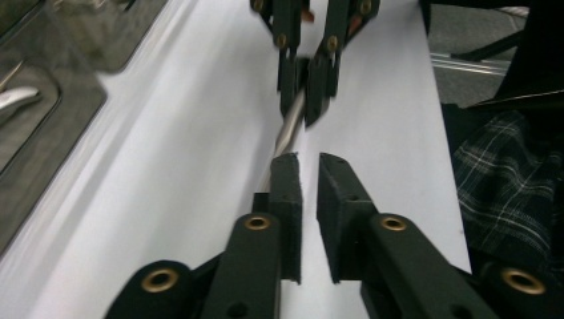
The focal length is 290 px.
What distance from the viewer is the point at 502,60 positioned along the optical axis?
1194mm

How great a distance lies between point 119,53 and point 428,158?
0.254 meters

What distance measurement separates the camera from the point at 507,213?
25.1 cm

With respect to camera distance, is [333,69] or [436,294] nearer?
[436,294]

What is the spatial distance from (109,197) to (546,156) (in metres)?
0.403

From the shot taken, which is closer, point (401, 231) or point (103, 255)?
point (401, 231)

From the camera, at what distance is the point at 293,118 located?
16.3 centimetres

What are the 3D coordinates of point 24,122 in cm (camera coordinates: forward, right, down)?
(16.1, -14.4, -2.1)

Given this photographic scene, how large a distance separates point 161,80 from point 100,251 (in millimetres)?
140

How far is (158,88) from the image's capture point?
234 mm

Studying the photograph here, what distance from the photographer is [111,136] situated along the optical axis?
0.208 m

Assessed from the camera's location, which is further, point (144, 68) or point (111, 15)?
point (144, 68)

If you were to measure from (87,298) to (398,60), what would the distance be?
0.284m

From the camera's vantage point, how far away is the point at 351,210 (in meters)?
0.076

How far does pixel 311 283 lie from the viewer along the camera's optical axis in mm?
159

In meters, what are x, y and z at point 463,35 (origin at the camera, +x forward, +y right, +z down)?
(1.266, 0.803, -0.551)

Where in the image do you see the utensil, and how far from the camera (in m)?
(286, 130), 0.160 m

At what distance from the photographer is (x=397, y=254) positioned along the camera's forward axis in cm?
6.0
